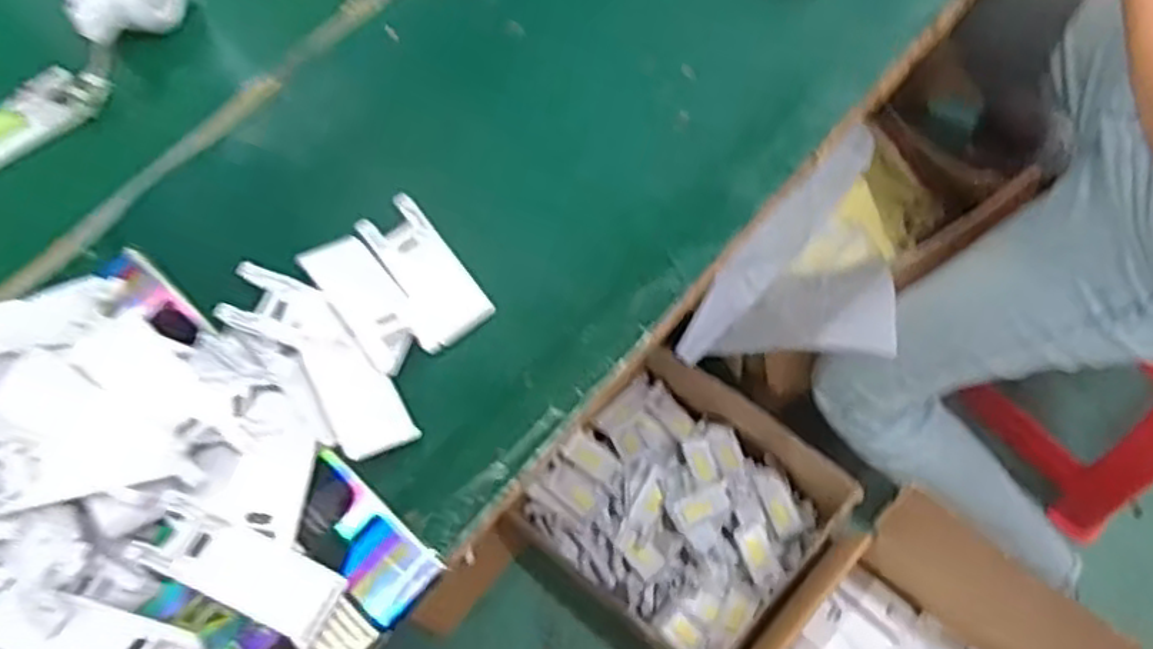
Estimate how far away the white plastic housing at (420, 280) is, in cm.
54.4
